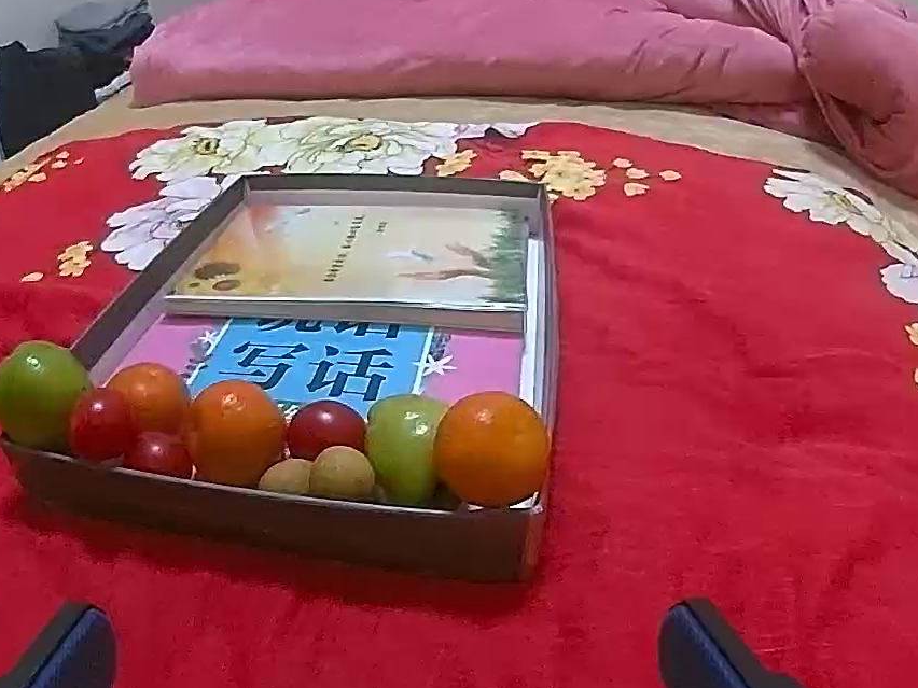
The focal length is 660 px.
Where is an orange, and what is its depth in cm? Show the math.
Pixel: (491, 440)
Edges: (434, 450), (550, 450)
Size in the image = 550 − 434 = 116 px
Actual size ≈ 3.6 cm
Depth = focal length × actual size / size in the image = 660 × 3.6 / 116 = 20.5 cm
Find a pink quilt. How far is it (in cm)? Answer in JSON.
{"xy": [874, 90], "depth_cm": 45.9}
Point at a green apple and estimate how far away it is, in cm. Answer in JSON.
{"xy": [36, 382], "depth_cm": 23.3}
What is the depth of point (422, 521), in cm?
21.1
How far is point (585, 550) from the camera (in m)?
0.227
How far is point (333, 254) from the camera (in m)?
0.396
